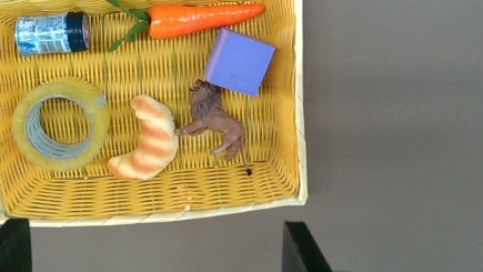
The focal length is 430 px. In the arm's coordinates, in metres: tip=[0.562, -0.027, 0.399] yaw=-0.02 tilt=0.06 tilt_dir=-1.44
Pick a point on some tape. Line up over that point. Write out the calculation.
Tape: at (54, 155)
Spot straight below the gripper: (174, 66)
Gap right in the image ~ -0.149 m
Gap up in the image ~ -0.103 m
Image right, in the arm's axes = (cos(yaw), sin(yaw)) = (cos(-0.02), sin(-0.02)) = (1.000, -0.020)
Image up, in the arm's axes = (-sin(yaw), cos(yaw)) = (0.020, 1.000)
Move = gap right * image right + gap up * image up = -0.149 * (1.000, -0.020) + (-0.103) * (0.020, 1.000) = (-0.151, -0.100) m
Target = tip + move = (0.562, -0.027) + (-0.151, -0.100) = (0.411, -0.127) m
Length of the move = sqrt((-0.151)**2 + (-0.100)**2) = 0.181 m
Lined up already (within 0.02 m)? 0.181 >= 0.02, so no
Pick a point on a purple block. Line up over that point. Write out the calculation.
Purple block: at (239, 59)
Spot straight below the gripper: (174, 66)
Gap right in the image ~ 0.075 m
Gap up in the image ~ 0.017 m
Image right, in the arm's axes = (cos(yaw), sin(yaw)) = (cos(-0.02), sin(-0.02)) = (1.000, -0.020)
Image up, in the arm's axes = (-sin(yaw), cos(yaw)) = (0.020, 1.000)
Move = gap right * image right + gap up * image up = 0.075 * (1.000, -0.020) + 0.017 * (0.020, 1.000) = (0.075, 0.016) m
Target = tip + move = (0.562, -0.027) + (0.075, 0.016) = (0.637, -0.011) m
Length of the move = sqrt(0.075**2 + 0.016**2) = 0.077 m
Lined up already (within 0.02 m)? 0.077 >= 0.02, so no
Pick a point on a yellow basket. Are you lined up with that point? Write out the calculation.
Yellow basket: at (202, 184)
Spot straight below the gripper: (174, 66)
Gap right in the image ~ 0.034 m
Gap up in the image ~ -0.150 m
Image right, in the arm's axes = (cos(yaw), sin(yaw)) = (cos(-0.02), sin(-0.02)) = (1.000, -0.020)
Image up, in the arm's axes = (-sin(yaw), cos(yaw)) = (0.020, 1.000)
Move = gap right * image right + gap up * image up = 0.034 * (1.000, -0.020) + (-0.150) * (0.020, 1.000) = (0.031, -0.151) m
Target = tip + move = (0.562, -0.027) + (0.031, -0.151) = (0.593, -0.178) m
Length of the move = sqrt(0.031**2 + (-0.151)**2) = 0.154 m
Lined up (within 0.02 m)? 0.154 >= 0.02, so no
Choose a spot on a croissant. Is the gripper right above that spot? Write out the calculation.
Croissant: at (158, 142)
Spot straight below the gripper: (174, 66)
Gap right in the image ~ -0.021 m
Gap up in the image ~ -0.089 m
Image right, in the arm's axes = (cos(yaw), sin(yaw)) = (cos(-0.02), sin(-0.02)) = (1.000, -0.020)
Image up, in the arm's axes = (-sin(yaw), cos(yaw)) = (0.020, 1.000)
Move = gap right * image right + gap up * image up = -0.021 * (1.000, -0.020) + (-0.089) * (0.020, 1.000) = (-0.023, -0.089) m
Target = tip + move = (0.562, -0.027) + (-0.023, -0.089) = (0.539, -0.116) m
Length of the move = sqrt((-0.023)**2 + (-0.089)**2) = 0.092 m
Lined up (within 0.02 m)? 0.092 >= 0.02, so no
